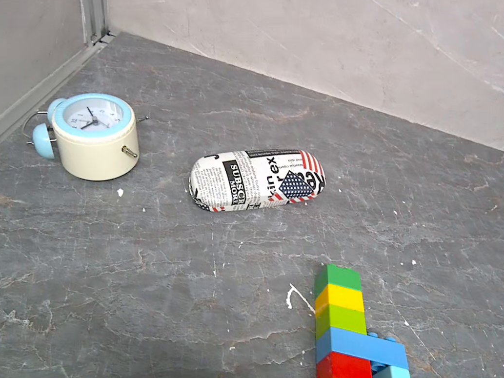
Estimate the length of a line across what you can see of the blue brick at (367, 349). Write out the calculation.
Physical span ≈ 6.9 cm
Opposite edges: (317, 343), (406, 355)
Span in pixels = √((406 - 317)² + (355 - 343)²) = 90 px
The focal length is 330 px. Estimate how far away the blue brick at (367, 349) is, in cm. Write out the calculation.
Distance = focal length · physical span / span in pixels = 330 · 6.9 / 90 = 25.3 cm
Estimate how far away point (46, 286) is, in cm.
27.9
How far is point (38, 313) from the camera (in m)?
0.26
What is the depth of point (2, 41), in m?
0.42
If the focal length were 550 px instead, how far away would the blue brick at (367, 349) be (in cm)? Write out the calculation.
Distance = focal length · physical span / span in pixels = 550 · 6.9 / 90 = 42.2 cm
